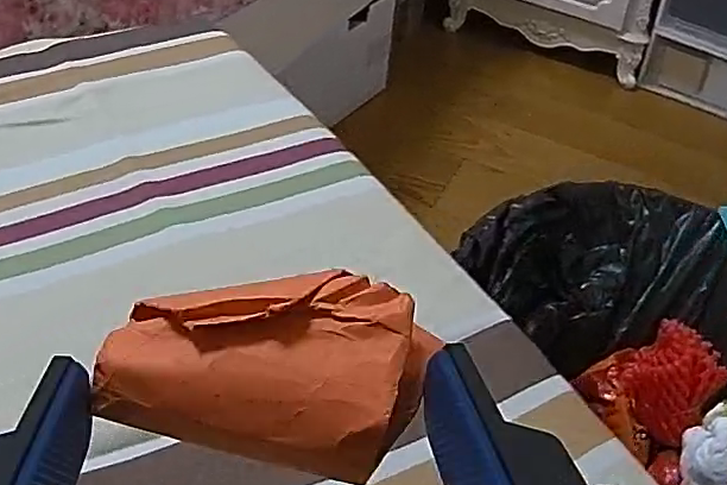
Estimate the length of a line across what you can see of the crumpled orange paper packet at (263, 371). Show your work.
Real span ≈ 3.0 cm
Edges: (242, 456), (287, 277)
Span in the image = sqrt((287 - 242)^2 + (456 - 277)^2) = 185 px
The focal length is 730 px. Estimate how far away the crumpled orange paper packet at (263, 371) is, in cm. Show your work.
Distance from the camera = focal length * real span / span in the image = 730 * 3.0 / 185 = 11.8 cm
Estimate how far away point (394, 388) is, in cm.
11.0
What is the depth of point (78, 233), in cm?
29.2
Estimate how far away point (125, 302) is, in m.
0.26
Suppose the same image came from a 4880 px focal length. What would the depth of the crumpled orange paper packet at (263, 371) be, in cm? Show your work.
Distance from the camera = focal length * real span / span in the image = 4880 * 3.0 / 185 = 79.1 cm
